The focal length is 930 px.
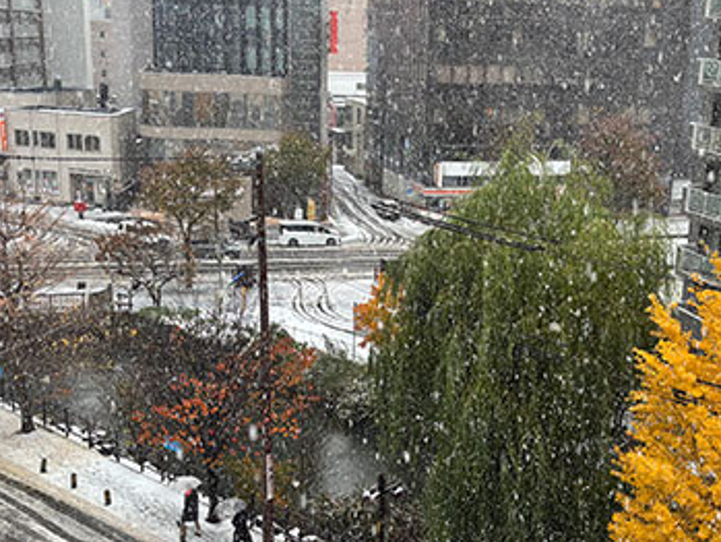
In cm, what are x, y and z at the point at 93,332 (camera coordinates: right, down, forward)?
(-1028, 237, 3687)

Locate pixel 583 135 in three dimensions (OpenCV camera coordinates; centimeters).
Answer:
(1503, -911, 6207)

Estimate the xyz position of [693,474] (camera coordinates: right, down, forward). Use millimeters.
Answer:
(5167, 3162, 14121)

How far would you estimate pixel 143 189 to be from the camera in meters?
46.5

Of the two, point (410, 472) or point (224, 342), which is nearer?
point (410, 472)

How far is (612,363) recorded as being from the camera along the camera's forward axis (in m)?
16.6

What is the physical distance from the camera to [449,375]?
679 inches

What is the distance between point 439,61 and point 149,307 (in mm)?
28947

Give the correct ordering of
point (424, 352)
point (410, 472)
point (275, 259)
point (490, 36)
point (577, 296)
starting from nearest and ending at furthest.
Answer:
point (577, 296) → point (424, 352) → point (410, 472) → point (275, 259) → point (490, 36)

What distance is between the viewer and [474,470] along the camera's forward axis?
16.5 meters

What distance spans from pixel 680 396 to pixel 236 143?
5042cm

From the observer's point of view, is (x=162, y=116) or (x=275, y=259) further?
(x=162, y=116)

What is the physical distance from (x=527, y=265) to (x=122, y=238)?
993 inches

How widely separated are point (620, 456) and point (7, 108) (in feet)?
181

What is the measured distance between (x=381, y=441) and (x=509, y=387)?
536cm

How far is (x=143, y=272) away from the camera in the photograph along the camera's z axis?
130 feet

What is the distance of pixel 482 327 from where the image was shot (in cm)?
1676

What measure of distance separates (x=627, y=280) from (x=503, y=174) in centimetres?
357

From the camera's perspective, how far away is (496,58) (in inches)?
2376

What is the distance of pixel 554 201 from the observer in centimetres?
1839

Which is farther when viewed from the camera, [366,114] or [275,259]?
[366,114]

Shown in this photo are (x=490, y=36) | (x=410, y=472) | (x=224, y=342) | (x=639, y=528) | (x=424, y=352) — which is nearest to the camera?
(x=639, y=528)

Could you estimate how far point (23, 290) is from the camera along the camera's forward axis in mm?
31537
